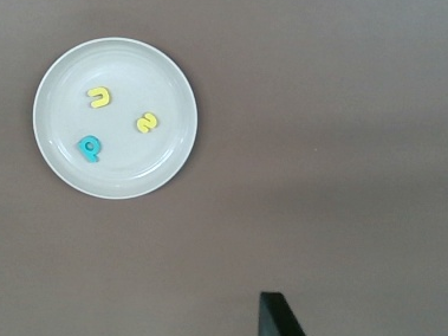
In image space, the end effector points at the beige plate at 121,63 after moving up.
I need to move sideways to line up with the beige plate at 121,63, and the move is 3.1 cm to the left.
Depth-wise, along the approach, the beige plate at 121,63 lies in front of the fingers by 40.8 cm.
